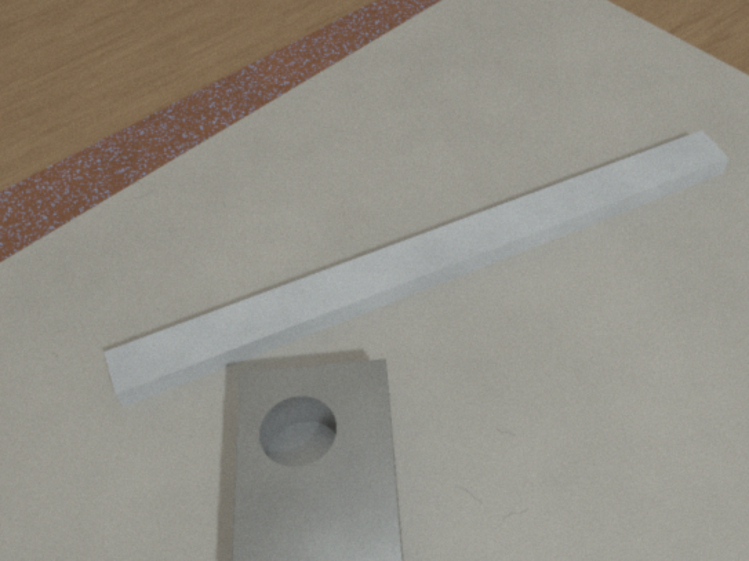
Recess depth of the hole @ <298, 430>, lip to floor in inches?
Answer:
0.8
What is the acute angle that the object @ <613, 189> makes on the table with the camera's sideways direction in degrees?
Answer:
23
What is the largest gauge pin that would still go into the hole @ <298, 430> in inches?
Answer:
1.1
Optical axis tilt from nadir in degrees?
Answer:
37
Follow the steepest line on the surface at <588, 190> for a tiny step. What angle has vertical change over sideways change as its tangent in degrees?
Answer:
0
